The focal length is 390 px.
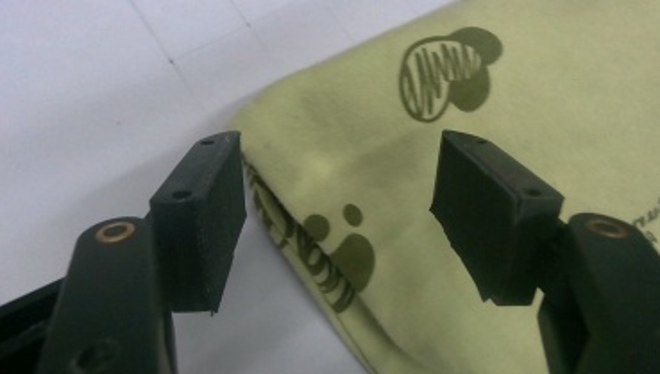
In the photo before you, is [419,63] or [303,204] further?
[419,63]

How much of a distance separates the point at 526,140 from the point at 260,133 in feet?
0.306

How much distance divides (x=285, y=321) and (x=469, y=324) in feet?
0.194

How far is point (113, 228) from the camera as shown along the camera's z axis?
7.4cm

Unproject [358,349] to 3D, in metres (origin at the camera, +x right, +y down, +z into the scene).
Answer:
(0.009, 0.051, 0.122)

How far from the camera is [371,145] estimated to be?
0.396 ft

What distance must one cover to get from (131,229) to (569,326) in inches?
3.23

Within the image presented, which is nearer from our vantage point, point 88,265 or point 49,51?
point 88,265

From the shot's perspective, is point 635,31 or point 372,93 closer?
point 372,93

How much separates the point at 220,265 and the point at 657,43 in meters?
0.194

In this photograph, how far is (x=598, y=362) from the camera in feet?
0.186

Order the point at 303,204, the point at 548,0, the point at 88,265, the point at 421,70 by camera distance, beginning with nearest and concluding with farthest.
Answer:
the point at 88,265 < the point at 303,204 < the point at 421,70 < the point at 548,0

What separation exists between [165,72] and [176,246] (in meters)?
0.077

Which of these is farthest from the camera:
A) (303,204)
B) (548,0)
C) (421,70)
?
(548,0)

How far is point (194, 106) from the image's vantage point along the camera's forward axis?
0.420 ft

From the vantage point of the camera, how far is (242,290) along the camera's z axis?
0.119 metres

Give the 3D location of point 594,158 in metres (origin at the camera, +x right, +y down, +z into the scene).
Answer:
(0.100, -0.011, 0.148)

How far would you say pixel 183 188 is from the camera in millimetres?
78

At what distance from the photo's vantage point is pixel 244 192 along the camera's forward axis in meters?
0.108

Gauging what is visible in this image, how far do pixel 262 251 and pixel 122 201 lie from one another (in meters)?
0.045

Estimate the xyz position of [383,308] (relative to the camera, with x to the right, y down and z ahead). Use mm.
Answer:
(17, 38, 123)

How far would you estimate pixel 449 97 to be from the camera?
13.0 centimetres

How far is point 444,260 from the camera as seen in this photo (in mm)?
121
